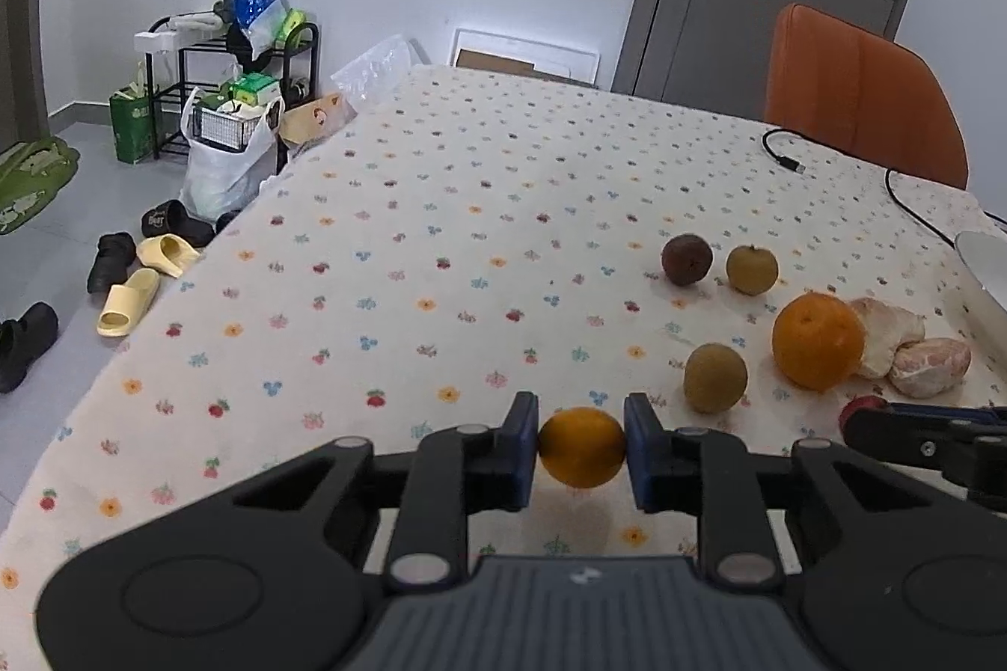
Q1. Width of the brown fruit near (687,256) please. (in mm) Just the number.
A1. 26

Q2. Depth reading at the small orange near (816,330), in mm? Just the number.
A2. 222

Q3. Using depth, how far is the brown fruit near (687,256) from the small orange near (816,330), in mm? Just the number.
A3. 78

